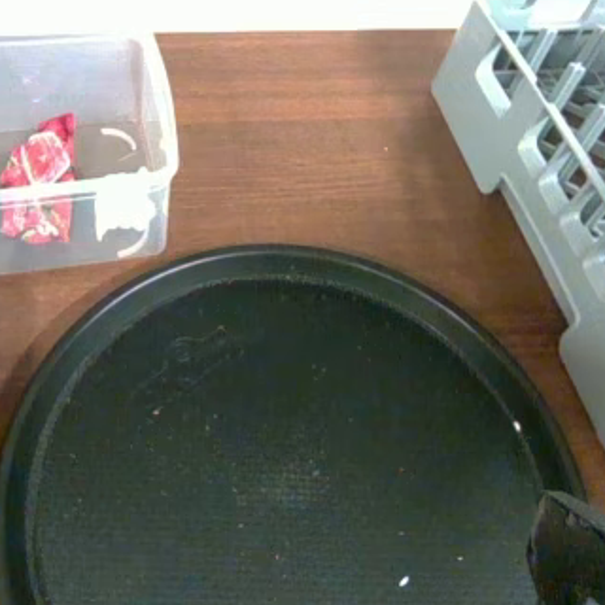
Measured only along the gripper's pointing direction, how far away from the fingertips is the black tray near (284,458) (mm)? Return JSON. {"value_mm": 245}
left or right for the black tray near (284,458)
Return JSON. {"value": "right"}
